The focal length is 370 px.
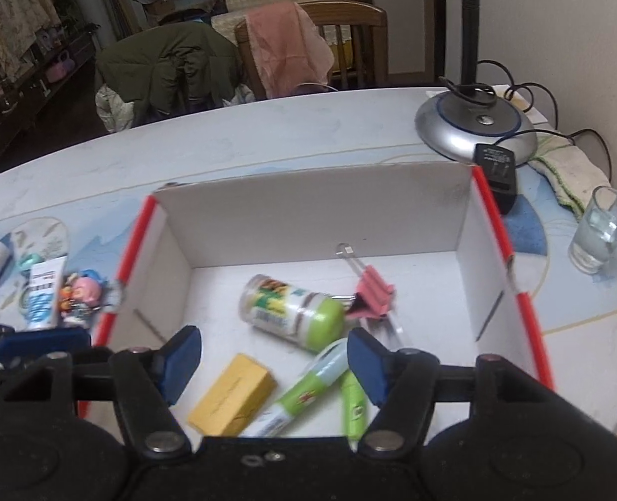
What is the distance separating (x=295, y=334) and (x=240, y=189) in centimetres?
12.5

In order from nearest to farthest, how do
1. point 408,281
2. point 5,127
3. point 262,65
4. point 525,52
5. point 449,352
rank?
point 449,352
point 408,281
point 525,52
point 262,65
point 5,127

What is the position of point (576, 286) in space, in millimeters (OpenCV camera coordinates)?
(273, 37, 305)

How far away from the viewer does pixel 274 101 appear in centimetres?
59.0

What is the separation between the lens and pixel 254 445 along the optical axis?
5.6 centimetres

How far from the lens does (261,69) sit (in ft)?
3.344

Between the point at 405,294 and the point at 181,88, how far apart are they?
3.971 feet

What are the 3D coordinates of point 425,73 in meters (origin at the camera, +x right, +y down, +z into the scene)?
(0.726, -1.062, 2.000)

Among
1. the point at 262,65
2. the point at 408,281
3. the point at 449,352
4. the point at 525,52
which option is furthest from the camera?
the point at 262,65

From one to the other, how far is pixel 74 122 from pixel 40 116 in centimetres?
74.7

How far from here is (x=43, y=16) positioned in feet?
8.602

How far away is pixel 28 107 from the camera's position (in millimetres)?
2440

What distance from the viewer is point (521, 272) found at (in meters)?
0.327

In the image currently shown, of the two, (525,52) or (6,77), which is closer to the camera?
(525,52)

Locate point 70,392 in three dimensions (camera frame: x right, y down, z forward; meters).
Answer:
(-0.051, 0.031, 0.065)

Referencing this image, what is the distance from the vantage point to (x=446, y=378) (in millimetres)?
85

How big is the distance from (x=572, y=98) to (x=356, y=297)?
532mm

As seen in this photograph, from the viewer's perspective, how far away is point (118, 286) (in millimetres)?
245

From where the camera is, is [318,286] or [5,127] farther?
[5,127]

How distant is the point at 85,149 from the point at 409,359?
716 millimetres

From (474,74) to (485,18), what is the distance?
0.403m

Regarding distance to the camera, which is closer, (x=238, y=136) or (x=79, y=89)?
(x=238, y=136)

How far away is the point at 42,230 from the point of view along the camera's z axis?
18.43 inches
